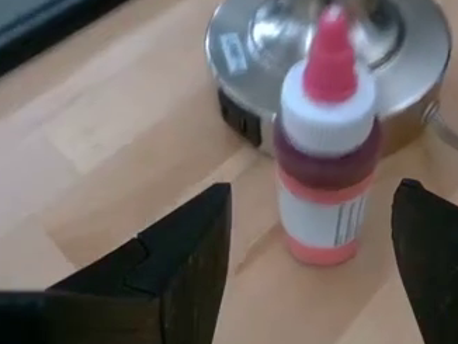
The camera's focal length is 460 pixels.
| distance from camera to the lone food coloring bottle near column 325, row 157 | 0.138 m. |
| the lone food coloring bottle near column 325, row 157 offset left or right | Right: 0.006 m. |
